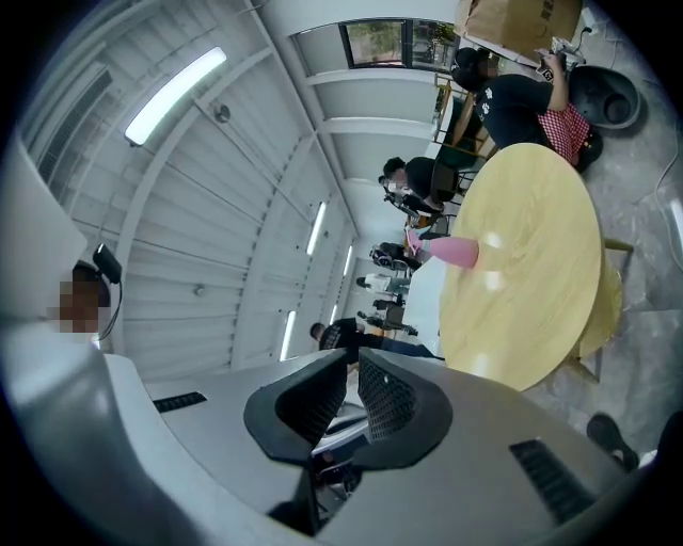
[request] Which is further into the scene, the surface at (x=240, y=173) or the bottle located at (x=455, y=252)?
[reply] the surface at (x=240, y=173)
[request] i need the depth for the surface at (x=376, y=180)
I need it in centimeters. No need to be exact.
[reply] around 367 cm
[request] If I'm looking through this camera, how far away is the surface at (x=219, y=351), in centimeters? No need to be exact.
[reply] around 175 cm
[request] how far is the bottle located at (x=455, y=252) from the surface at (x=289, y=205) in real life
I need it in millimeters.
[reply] around 2818 mm
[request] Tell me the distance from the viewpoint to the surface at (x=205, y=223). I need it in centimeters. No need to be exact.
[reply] around 135 cm
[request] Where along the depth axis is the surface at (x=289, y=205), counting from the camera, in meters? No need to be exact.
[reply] around 2.62 m
